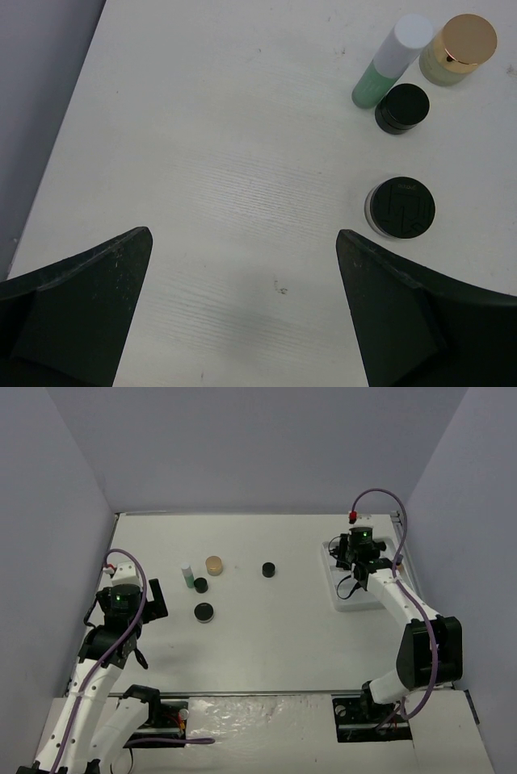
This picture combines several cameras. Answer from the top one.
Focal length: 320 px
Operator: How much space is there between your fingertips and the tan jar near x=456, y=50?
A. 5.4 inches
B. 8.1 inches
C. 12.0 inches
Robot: C. 12.0 inches
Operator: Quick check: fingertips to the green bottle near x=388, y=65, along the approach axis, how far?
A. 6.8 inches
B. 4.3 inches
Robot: A. 6.8 inches
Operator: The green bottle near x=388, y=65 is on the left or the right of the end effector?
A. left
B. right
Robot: B. right
